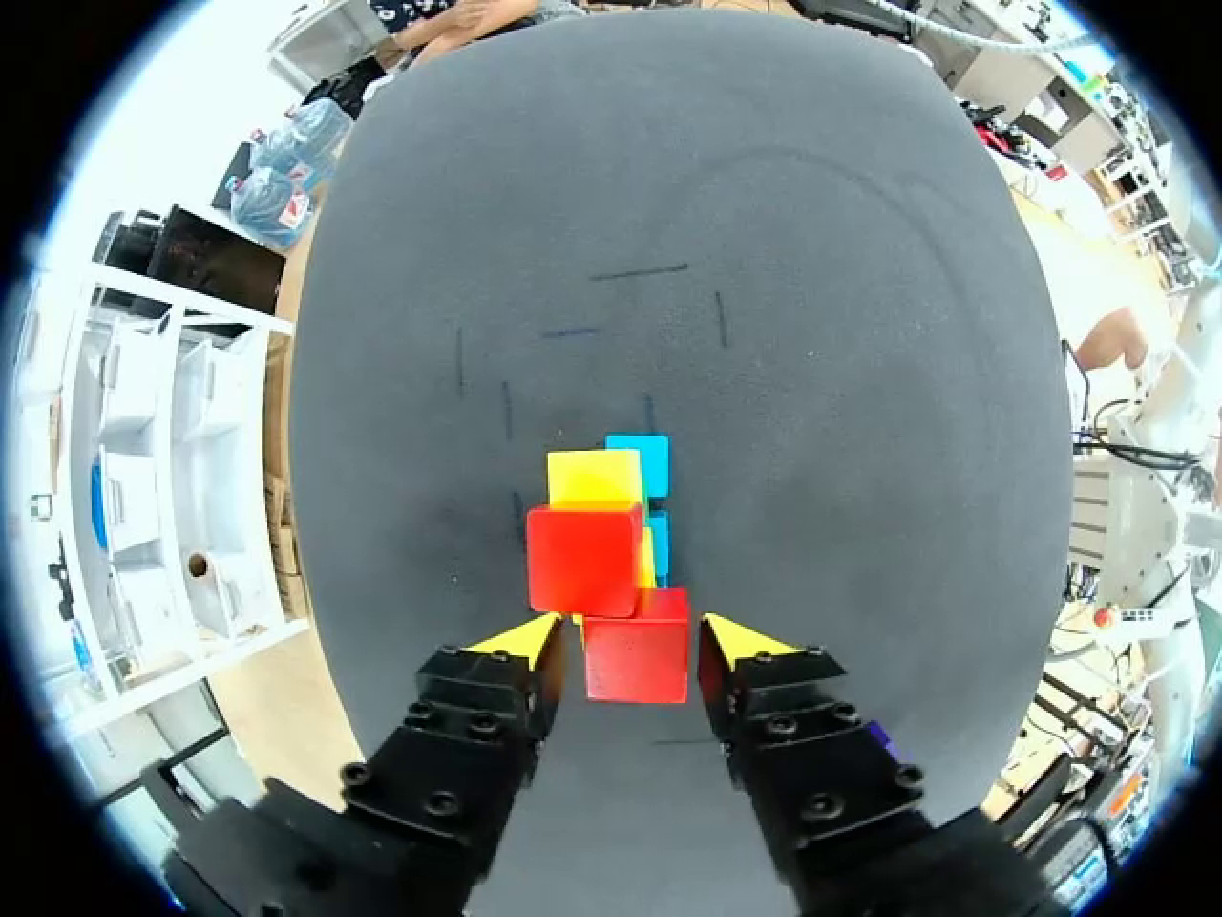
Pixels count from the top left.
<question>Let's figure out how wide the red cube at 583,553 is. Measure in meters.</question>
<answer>0.031 m</answer>
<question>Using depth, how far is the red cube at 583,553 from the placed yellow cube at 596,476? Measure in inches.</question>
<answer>1.4 in</answer>
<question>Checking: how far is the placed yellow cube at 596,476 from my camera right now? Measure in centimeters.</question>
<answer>13.7 cm</answer>
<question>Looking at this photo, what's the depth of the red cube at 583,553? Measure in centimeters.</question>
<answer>10.6 cm</answer>
